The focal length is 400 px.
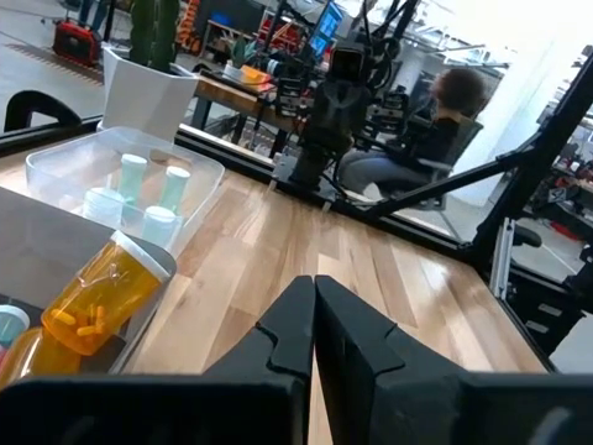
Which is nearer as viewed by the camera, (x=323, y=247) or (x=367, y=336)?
(x=367, y=336)

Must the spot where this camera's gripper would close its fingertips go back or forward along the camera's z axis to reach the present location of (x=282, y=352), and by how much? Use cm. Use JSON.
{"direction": "back", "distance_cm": 4.5}

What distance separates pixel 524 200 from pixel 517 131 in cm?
449.4

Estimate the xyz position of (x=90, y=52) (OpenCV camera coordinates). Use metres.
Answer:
(-2.454, -2.026, 4.665)

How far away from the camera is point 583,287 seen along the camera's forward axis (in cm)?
80.1

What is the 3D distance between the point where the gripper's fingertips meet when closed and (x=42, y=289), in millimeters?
280

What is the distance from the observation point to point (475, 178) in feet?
2.364

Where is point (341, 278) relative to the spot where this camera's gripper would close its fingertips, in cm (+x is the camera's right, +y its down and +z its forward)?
(5.3, 5.4, 42.1)

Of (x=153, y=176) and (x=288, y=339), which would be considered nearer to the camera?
(x=288, y=339)

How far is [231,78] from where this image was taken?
1955 mm

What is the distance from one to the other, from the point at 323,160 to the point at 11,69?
4.173 metres

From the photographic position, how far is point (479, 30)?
464.4 cm

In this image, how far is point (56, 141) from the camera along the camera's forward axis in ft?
1.837

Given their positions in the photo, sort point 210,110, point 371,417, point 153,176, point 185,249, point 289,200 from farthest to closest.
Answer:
point 210,110 > point 289,200 > point 153,176 > point 185,249 > point 371,417

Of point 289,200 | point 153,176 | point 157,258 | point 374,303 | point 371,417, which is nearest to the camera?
point 371,417

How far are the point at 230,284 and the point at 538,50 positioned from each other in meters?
5.177

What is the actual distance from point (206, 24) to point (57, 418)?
5326 millimetres

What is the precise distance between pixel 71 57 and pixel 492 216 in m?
5.433

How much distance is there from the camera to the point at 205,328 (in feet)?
1.128

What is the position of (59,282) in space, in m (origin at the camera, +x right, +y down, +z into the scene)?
(-0.181, 0.046, 0.298)

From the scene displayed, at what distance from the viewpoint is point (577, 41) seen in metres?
4.219

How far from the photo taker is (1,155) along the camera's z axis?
1.528ft

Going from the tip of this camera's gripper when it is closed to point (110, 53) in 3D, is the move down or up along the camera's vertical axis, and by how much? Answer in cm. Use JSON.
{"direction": "up", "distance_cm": 27.1}

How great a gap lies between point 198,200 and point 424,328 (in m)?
0.348

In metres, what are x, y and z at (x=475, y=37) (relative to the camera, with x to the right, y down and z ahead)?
(2.060, -2.136, 4.675)

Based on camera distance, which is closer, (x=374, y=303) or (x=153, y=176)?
(x=374, y=303)

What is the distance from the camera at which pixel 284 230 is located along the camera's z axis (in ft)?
1.970
